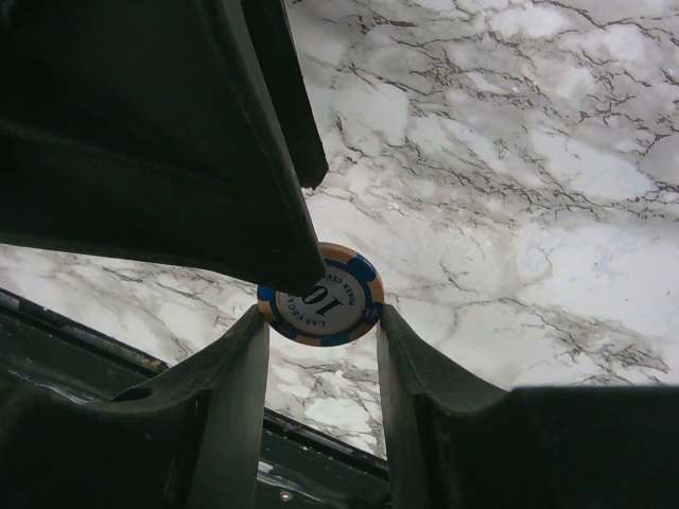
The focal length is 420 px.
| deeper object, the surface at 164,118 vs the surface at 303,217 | The surface at 303,217. |
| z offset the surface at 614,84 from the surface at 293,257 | 99 mm. |
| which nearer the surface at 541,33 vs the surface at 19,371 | The surface at 541,33. |
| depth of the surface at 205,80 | 77 mm. |
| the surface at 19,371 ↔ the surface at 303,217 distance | 404 mm. |
